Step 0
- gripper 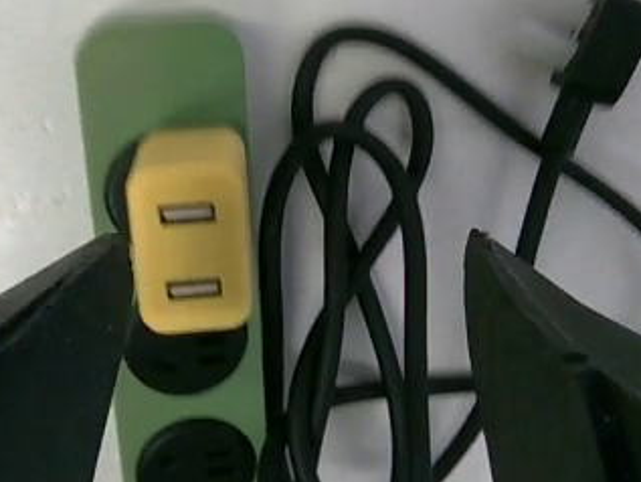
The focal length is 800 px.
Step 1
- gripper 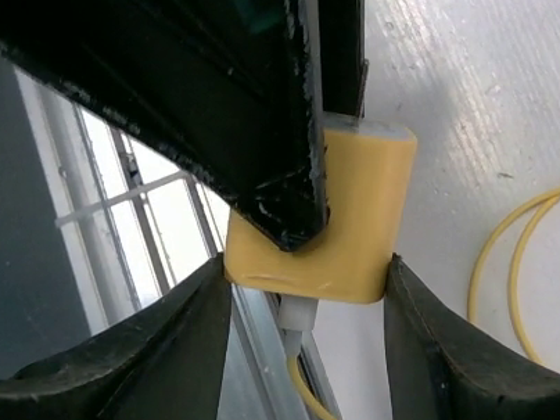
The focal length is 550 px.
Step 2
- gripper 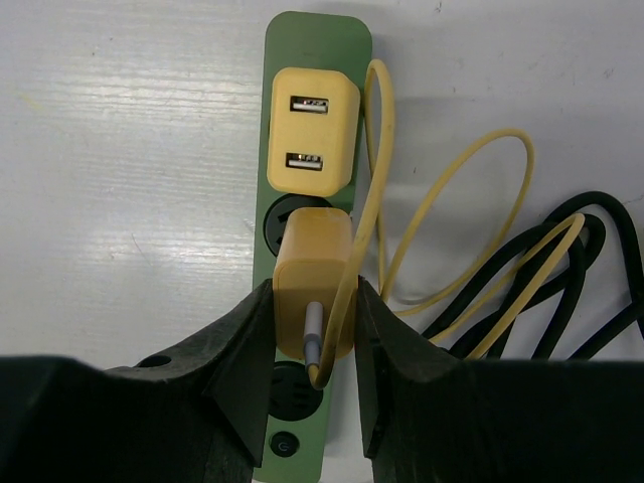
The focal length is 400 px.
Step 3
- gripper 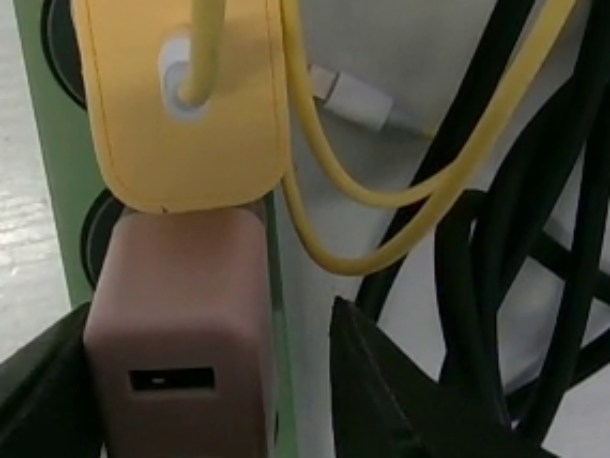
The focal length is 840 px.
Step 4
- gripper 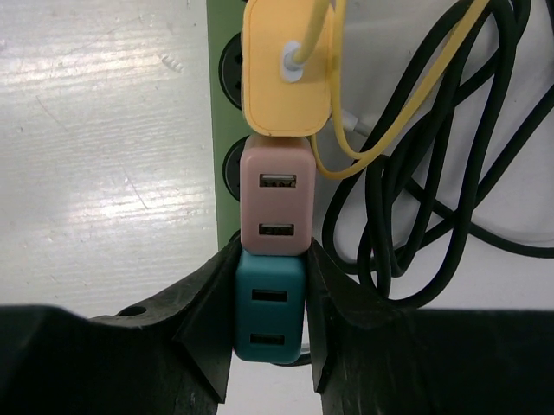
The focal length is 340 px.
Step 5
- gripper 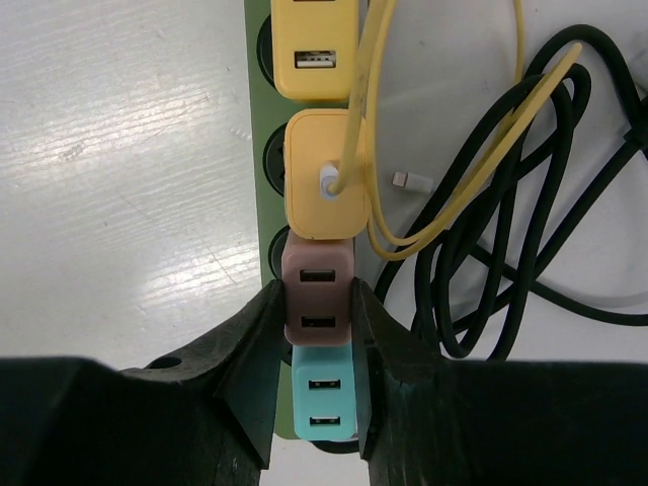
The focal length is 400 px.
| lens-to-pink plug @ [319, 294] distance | 5.6 inches |
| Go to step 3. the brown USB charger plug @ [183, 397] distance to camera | 4.8 inches |
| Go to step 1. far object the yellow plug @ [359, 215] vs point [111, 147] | point [111, 147] |
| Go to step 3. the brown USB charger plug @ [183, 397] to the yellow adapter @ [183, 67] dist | 1.9 inches |
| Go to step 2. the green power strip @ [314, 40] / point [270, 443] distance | 6.0 inches |
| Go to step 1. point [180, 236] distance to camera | 10.6 inches |
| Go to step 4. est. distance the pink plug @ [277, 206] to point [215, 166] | 2.3 inches |
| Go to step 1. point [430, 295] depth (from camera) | 4.4 inches |
